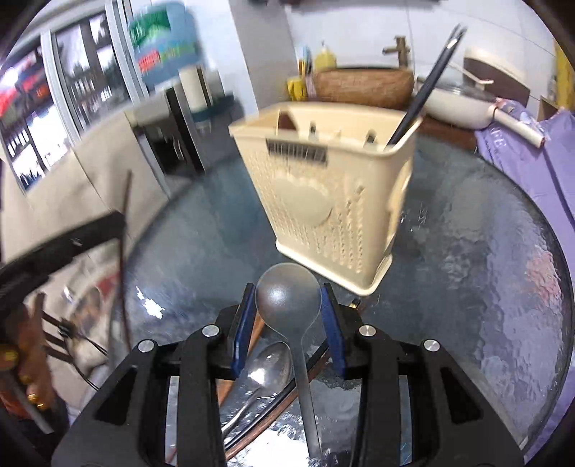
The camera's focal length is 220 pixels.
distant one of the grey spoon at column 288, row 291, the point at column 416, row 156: point at column 416, row 156
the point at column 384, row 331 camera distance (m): 0.178
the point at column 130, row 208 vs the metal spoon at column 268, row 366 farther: point at column 130, row 208
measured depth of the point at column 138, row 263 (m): 0.318
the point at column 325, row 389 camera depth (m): 0.152
